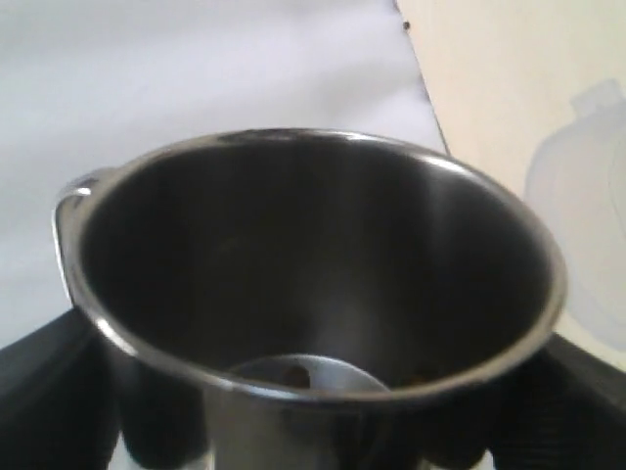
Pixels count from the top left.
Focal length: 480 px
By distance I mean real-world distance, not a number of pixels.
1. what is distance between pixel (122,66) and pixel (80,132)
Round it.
6 cm
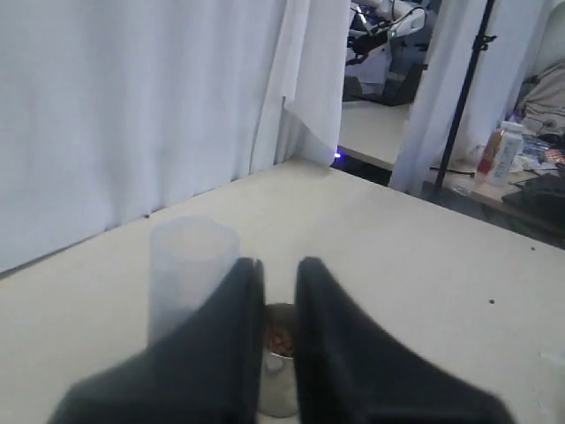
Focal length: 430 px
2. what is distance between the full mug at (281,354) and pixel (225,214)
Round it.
43 cm
